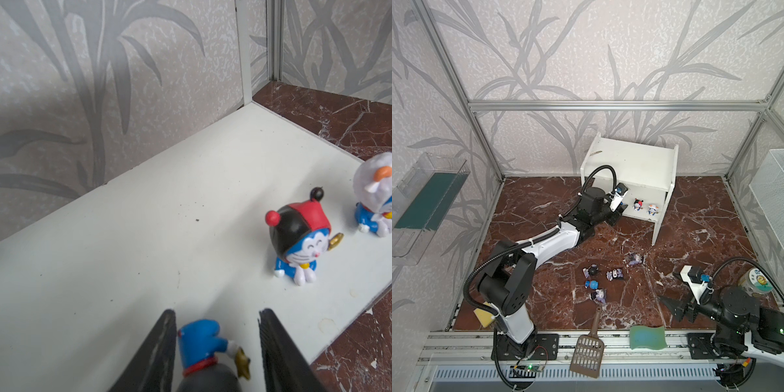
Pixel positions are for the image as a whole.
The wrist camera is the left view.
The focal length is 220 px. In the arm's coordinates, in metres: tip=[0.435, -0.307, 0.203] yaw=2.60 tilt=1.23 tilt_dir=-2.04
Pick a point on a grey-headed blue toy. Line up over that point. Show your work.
Grey-headed blue toy: at (200, 343)
Going straight down, the gripper lands at: (219, 326)
Offset right in the image ~ -0.008 m
Offset up in the image ~ -0.007 m
Image right, in the arm's axes = (cos(yaw), sin(yaw)) = (cos(2.60), sin(2.60)) = (-0.857, 0.516)
Image up, in the arm's axes = (-sin(yaw), cos(yaw)) = (-0.516, -0.857)
Move = offset right * image right + offset up * image up = -0.008 * (-0.857, 0.516) + (-0.007) * (-0.516, -0.857) = (0.010, 0.002) m
Target = tip + move = (0.435, -0.307) + (0.010, 0.002) = (0.445, -0.305) m
Distance to move = sqrt(0.010**2 + 0.002**2) = 0.010 m
Lined up before moving (within 0.02 m)? 0.010 < 0.02, so yes
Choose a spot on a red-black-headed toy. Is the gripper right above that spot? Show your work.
Red-black-headed toy: at (299, 238)
Going straight down, the gripper lands at: (219, 326)
Offset right in the image ~ 0.041 m
Offset up in the image ~ 0.027 m
Image right, in the arm's axes = (cos(yaw), sin(yaw)) = (cos(2.60), sin(2.60)) = (-0.857, 0.516)
Image up, in the arm's axes = (-sin(yaw), cos(yaw)) = (-0.516, -0.857)
Move = offset right * image right + offset up * image up = 0.041 * (-0.857, 0.516) + 0.027 * (-0.516, -0.857) = (-0.049, -0.002) m
Target = tip + move = (0.435, -0.307) + (-0.049, -0.002) = (0.386, -0.309) m
Distance to move = sqrt((-0.049)**2 + (-0.002)**2) = 0.049 m
Lined up (within 0.02 m)? 0.049 >= 0.02, so no
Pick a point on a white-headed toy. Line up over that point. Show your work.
White-headed toy: at (384, 193)
Going straight down, the gripper lands at: (219, 326)
Offset right in the image ~ 0.087 m
Offset up in the image ~ 0.047 m
Image right, in the arm's axes = (cos(yaw), sin(yaw)) = (cos(2.60), sin(2.60)) = (-0.857, 0.516)
Image up, in the arm's axes = (-sin(yaw), cos(yaw)) = (-0.516, -0.857)
Move = offset right * image right + offset up * image up = 0.087 * (-0.857, 0.516) + 0.047 * (-0.516, -0.857) = (-0.099, 0.005) m
Target = tip + move = (0.435, -0.307) + (-0.099, 0.005) = (0.336, -0.302) m
Distance to move = sqrt((-0.099)**2 + 0.005**2) = 0.099 m
Lined up before moving (within 0.02 m)? 0.099 >= 0.02, so no
